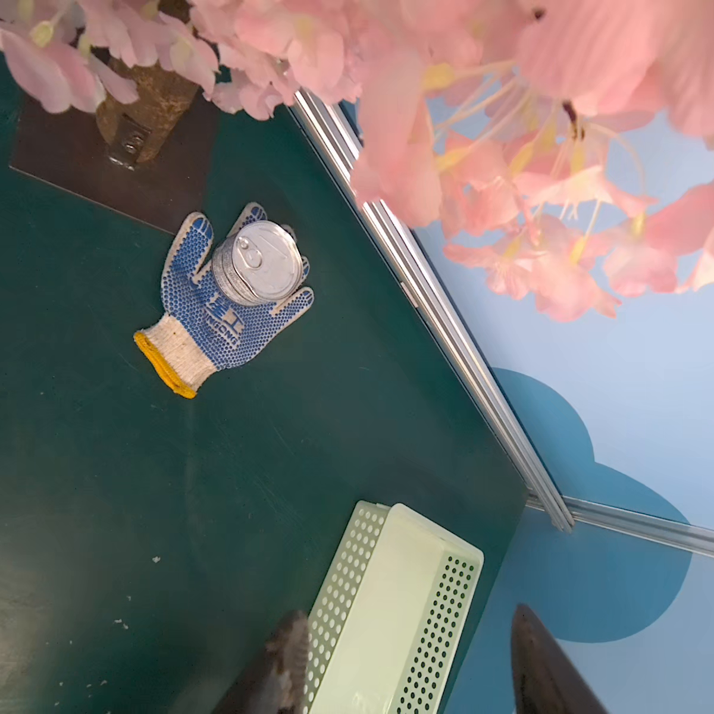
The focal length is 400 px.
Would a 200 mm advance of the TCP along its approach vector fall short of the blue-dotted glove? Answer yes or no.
yes
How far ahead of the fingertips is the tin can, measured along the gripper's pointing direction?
About 346 mm.
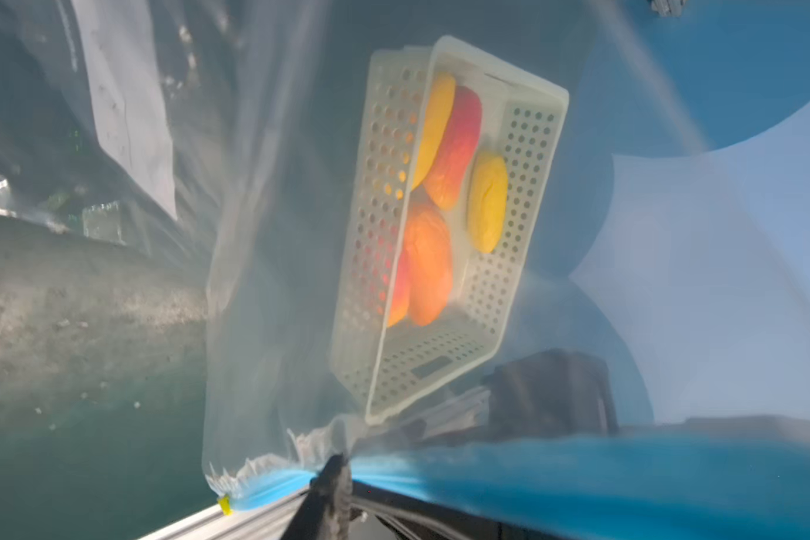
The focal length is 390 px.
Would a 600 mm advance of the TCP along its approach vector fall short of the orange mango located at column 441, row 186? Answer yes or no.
no
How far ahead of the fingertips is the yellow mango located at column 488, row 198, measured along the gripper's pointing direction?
About 359 mm.
